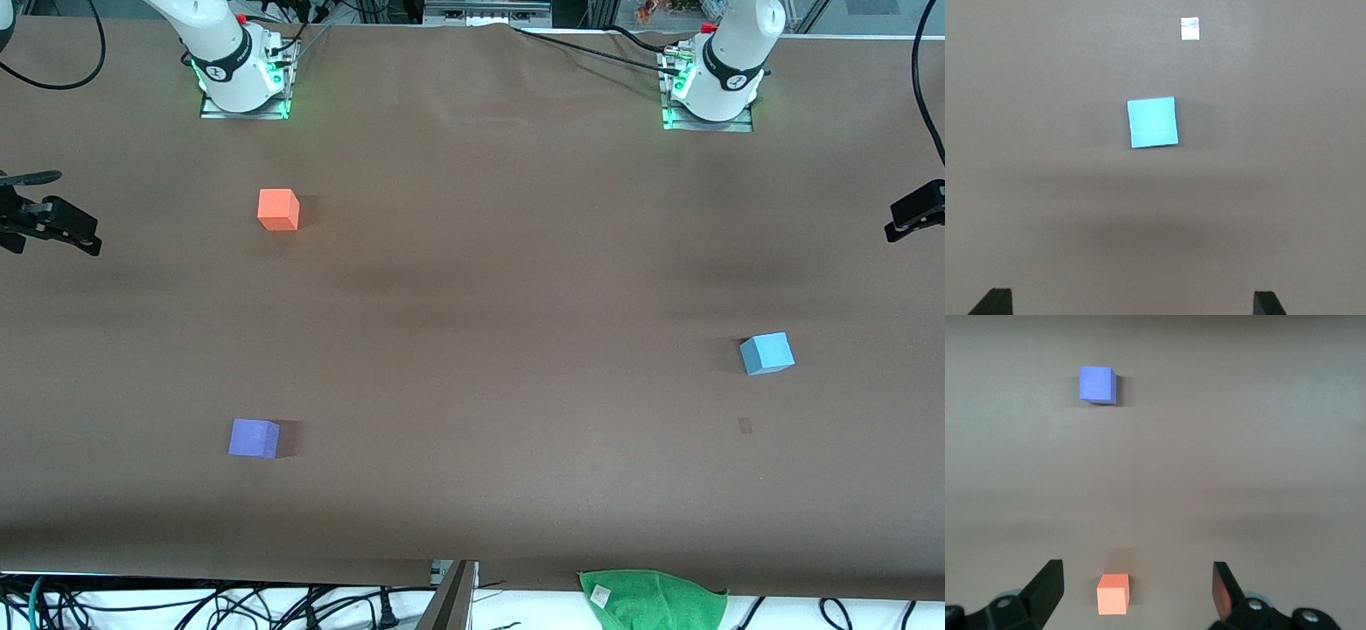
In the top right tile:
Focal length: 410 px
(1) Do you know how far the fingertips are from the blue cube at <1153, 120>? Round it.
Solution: 40 cm
